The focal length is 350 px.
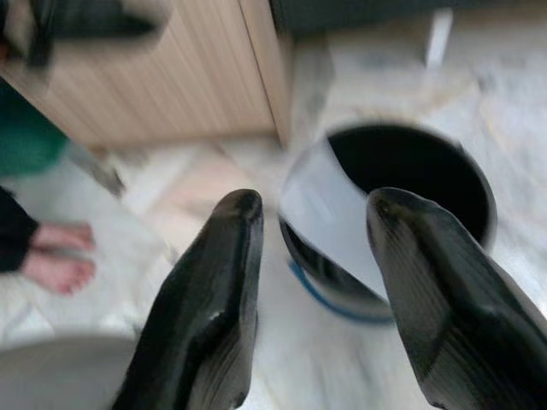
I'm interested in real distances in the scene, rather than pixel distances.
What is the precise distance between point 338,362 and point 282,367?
10.8 centimetres

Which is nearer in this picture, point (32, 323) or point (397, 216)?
point (397, 216)

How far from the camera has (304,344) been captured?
0.69m

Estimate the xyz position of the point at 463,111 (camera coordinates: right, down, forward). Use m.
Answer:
(0.475, -0.220, 0.860)

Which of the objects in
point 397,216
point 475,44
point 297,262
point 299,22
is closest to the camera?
point 397,216

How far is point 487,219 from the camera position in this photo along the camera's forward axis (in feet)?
1.47

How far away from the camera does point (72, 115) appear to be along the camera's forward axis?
0.85 meters

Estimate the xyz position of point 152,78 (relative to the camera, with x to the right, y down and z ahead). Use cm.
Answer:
(-24.9, -25.3, 72.1)

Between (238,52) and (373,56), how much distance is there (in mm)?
517

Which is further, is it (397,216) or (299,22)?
(299,22)

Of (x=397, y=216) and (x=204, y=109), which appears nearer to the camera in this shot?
(x=397, y=216)

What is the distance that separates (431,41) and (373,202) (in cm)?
96.6

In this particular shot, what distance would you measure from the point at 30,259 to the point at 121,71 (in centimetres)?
51.5

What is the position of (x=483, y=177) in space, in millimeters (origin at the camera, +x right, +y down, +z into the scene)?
(283, -31, 465)

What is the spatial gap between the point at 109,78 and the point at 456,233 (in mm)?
808

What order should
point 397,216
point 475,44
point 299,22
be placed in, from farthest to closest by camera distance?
point 475,44 → point 299,22 → point 397,216

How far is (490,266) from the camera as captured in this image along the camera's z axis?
61mm

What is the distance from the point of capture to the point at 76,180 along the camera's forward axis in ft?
3.32

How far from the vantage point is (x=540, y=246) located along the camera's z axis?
684 mm

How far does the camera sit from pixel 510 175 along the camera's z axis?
0.77 metres

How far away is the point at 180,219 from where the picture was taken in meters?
0.88

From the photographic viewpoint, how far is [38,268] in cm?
84.8
